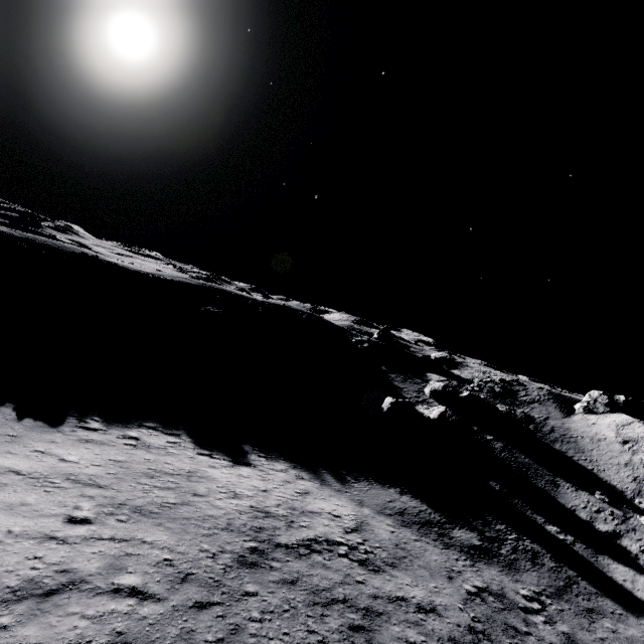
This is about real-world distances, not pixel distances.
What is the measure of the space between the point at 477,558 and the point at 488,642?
6.05 m

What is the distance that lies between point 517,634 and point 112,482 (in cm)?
1799

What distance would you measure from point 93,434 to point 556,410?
43.3 m

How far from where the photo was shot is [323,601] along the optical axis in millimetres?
11094

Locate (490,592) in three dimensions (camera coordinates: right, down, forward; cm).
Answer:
(808, 1295, 1544)

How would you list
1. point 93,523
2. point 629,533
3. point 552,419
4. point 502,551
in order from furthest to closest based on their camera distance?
point 552,419 > point 629,533 > point 502,551 > point 93,523

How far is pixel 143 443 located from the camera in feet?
55.5

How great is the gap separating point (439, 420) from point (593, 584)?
1451cm

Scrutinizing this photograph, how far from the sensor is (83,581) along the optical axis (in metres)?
8.88

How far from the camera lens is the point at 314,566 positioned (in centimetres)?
1254

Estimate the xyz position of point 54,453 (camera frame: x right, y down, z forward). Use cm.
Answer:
(-1150, 565, 1386)

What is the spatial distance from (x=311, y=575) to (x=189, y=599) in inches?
180

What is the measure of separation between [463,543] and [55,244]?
2055 inches

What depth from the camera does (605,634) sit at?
15.2 metres

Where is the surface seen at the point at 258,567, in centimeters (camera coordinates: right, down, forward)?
(-227, 871, 1145)

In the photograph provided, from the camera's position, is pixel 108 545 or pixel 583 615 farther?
pixel 583 615

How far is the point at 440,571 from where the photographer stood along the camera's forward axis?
15.5 m

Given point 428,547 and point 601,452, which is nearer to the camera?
point 428,547

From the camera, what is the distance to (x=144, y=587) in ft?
30.4

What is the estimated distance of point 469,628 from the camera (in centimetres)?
1262

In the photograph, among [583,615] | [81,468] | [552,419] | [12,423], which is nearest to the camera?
[81,468]

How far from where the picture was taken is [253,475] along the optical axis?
57.3ft

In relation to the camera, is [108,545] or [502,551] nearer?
[108,545]
